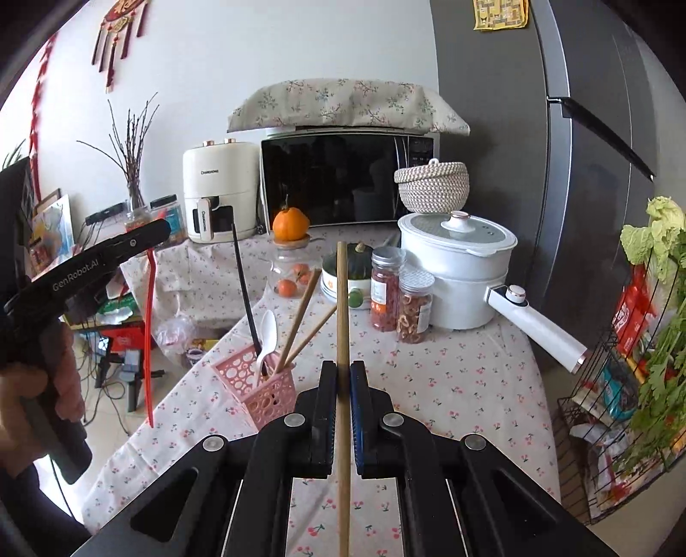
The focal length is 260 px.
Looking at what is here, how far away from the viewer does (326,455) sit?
0.229 ft

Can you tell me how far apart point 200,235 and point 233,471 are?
0.699 metres

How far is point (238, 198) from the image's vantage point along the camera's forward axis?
2.149 feet

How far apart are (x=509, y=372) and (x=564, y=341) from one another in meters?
0.122

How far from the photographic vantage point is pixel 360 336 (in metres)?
0.480

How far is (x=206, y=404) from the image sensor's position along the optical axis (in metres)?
0.346

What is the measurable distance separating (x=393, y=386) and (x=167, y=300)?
28.93 inches

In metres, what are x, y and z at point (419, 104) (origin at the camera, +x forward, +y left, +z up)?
(0.502, -0.184, 0.490)

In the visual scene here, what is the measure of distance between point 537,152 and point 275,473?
28.06 inches

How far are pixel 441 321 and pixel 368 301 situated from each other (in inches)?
5.72

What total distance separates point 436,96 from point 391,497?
80.2cm

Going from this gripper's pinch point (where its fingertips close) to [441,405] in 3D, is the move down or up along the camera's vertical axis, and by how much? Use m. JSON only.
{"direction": "down", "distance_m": 0.111}

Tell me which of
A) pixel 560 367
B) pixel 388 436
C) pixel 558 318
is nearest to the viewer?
pixel 388 436

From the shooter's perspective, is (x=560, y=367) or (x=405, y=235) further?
(x=560, y=367)

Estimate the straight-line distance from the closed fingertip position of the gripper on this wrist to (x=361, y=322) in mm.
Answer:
386

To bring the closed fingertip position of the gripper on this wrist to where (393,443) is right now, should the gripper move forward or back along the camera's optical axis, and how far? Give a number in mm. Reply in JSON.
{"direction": "back", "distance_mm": 61}

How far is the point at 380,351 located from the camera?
442 millimetres

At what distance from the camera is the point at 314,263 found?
1.974 feet

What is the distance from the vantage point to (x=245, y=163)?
0.625m

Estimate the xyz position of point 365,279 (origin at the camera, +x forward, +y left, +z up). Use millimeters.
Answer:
(499, -38, 42)

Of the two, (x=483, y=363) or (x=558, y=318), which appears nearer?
(x=483, y=363)

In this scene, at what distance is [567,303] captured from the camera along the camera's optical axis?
53.8 centimetres

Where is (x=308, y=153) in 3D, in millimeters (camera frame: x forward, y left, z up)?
(563, 88, 359)

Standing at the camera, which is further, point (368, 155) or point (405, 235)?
point (368, 155)

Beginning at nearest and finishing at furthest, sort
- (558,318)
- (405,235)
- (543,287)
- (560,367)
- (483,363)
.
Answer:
(483,363), (405,235), (543,287), (558,318), (560,367)

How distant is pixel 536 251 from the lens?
20.09 inches

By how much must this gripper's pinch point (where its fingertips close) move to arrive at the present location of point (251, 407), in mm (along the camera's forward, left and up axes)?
(134, 105, -80)
